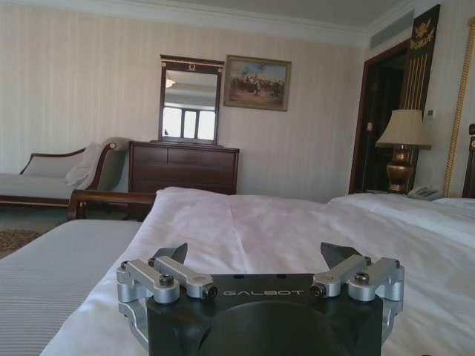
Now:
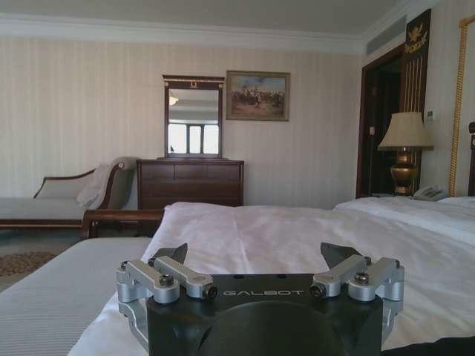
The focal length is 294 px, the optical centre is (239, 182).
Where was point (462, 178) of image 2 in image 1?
[457, 179]
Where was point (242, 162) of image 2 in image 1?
[237, 150]
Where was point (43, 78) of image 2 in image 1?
[33, 49]
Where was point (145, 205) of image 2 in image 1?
[136, 188]
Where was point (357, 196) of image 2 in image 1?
[350, 192]
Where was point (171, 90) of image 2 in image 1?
[168, 72]
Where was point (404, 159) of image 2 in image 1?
[401, 156]
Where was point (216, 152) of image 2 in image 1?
[211, 138]
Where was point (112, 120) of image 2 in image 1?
[105, 98]
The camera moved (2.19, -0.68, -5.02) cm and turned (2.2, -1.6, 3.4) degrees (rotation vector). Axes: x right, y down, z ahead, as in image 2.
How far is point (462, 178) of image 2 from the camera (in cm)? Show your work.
In image 1: (457, 179)
Lens distortion: small
With the camera's turn undone = (457, 179) rotated by (-2.2, 1.6, -3.4) degrees = (470, 177)
Disparity in x = 470 - 462 = 8 px, too small to triangulate
Depth by eye ~ 221.2 cm
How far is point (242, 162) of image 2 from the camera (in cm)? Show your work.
In image 1: (237, 150)
Lens distortion: small
With the camera's turn undone = (237, 150) rotated by (-2.2, 1.6, -3.4) degrees = (244, 161)
Disparity in x = 244 - 242 = 2 px, too small to triangulate
Depth by eye ~ 320.8 cm
